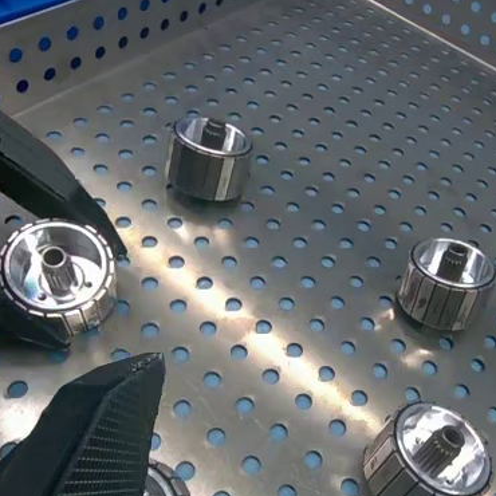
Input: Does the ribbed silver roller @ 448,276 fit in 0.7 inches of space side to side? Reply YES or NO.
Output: NO
